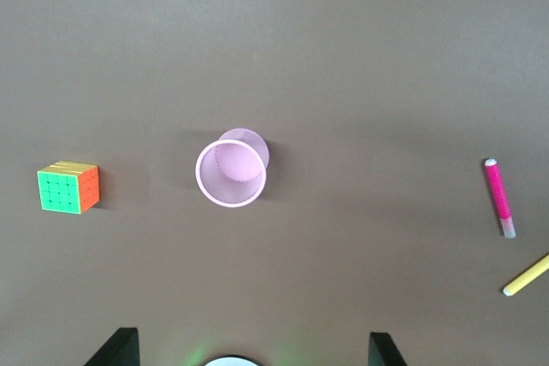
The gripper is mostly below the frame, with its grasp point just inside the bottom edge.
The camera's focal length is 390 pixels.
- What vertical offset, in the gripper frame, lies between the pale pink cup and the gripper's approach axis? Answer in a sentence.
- On the wrist cam picture, the pale pink cup is away from where the fingers aim, vertically, by 85 mm up.
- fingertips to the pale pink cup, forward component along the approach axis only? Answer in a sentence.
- The along-axis distance from the fingertips to the pale pink cup works out to 431 mm.
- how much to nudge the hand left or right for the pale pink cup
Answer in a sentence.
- Measured left/right from the fingertips, the pale pink cup sits 60 mm left.
